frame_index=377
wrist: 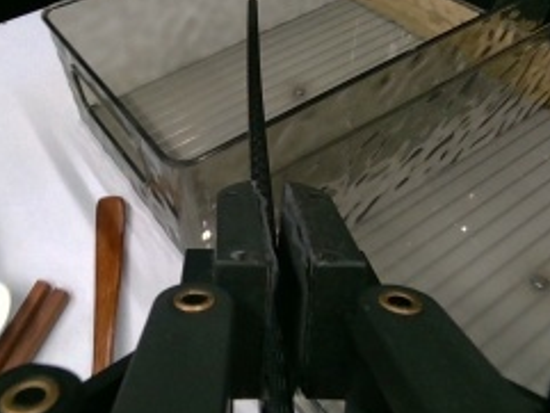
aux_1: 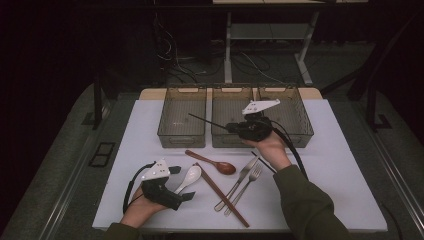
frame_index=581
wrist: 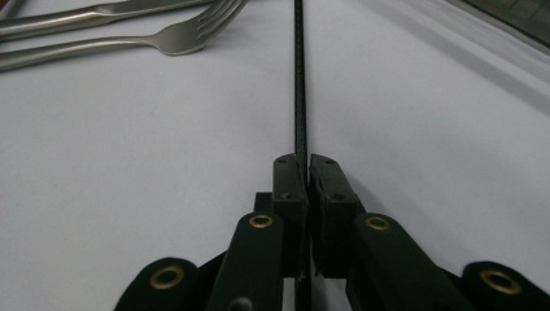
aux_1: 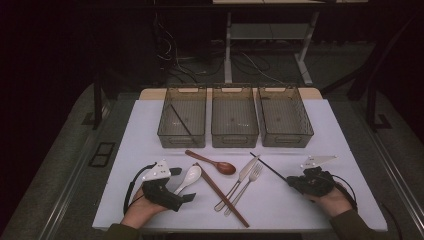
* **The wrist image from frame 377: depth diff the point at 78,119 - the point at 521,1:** 4.2 cm.
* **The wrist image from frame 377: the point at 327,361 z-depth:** 7.8 cm.
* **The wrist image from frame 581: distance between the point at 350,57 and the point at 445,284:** 11.3 cm.
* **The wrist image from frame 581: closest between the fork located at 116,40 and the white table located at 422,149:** The white table.
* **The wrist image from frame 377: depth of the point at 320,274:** 7.4 cm.
